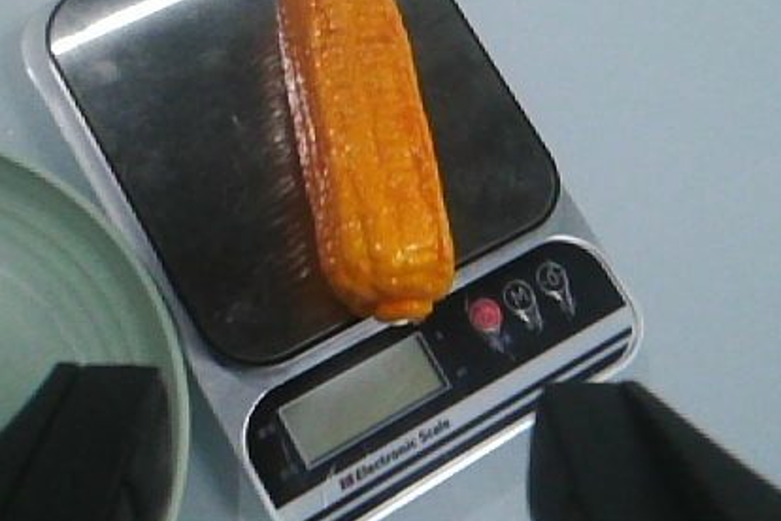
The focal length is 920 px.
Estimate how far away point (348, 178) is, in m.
0.260
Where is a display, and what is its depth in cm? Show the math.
Location: (372, 393)
Opposite edges: (293, 438), (431, 360)
Size in pixels = sqrt((431 - 293)^2 + (438 - 360)^2) = 159 px
Real size: about 5.1 cm
Depth = focal length * real size / size in pixels = 920 * 5.1 / 159 = 29.5 cm
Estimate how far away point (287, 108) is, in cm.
30.5
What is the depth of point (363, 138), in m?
0.264
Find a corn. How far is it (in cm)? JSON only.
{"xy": [385, 248], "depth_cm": 25.5}
